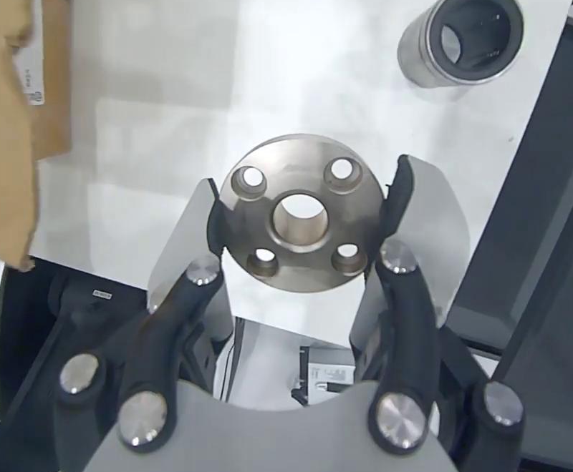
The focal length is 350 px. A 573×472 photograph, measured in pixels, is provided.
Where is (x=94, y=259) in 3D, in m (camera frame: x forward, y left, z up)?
(0.321, 0.181, -0.022)

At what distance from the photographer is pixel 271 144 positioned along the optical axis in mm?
102

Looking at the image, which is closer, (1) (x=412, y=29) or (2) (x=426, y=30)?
(2) (x=426, y=30)

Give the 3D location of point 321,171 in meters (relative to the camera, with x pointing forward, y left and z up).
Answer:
(0.103, -0.010, 0.019)

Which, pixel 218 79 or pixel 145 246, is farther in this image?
pixel 145 246

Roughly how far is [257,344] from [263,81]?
0.866 metres

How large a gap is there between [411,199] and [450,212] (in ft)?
0.036

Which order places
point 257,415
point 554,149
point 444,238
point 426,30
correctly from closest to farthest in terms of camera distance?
point 257,415 → point 444,238 → point 426,30 → point 554,149

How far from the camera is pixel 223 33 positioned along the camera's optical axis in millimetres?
235

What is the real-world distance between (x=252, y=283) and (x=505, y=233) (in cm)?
76.6

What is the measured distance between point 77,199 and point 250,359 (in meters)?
0.811

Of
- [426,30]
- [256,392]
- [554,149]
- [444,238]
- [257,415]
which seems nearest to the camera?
[257,415]

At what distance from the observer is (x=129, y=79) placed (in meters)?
0.256

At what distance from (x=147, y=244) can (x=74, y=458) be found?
25.9cm

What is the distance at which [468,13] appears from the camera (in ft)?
0.575

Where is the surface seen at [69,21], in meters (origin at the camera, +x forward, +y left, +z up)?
(0.241, 0.173, 0.167)

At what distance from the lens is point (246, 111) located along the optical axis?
10.01 inches

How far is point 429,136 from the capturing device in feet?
0.806

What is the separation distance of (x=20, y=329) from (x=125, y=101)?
0.678 metres

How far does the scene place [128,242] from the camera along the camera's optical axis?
311 millimetres

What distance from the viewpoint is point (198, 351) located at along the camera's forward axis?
0.283ft

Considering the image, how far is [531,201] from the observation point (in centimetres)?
79.6
